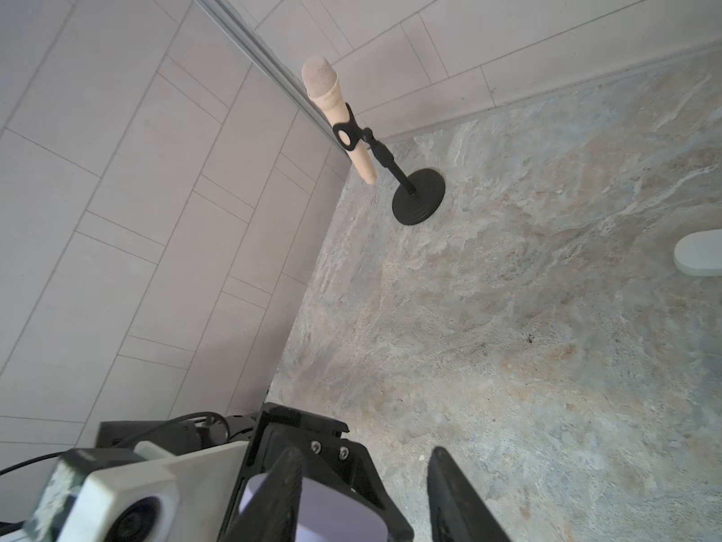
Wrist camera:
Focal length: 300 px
**what is distance of the point at x=421, y=88 to the camera
Give it in centimetres. Round it.**
65 cm.

**Range to the point at x=331, y=425 (centimetres)? Round it.**
20 cm.

**Quick one: depth of the point at x=328, y=198 (centimetres)? Round it.**
88 cm.

**Tell me whether the point at x=312, y=70 is closer to the camera than the point at x=274, y=451.**
No.

**Which is closer to where the photo was taken from, the point at x=539, y=123 or the point at x=358, y=39?**
The point at x=539, y=123.

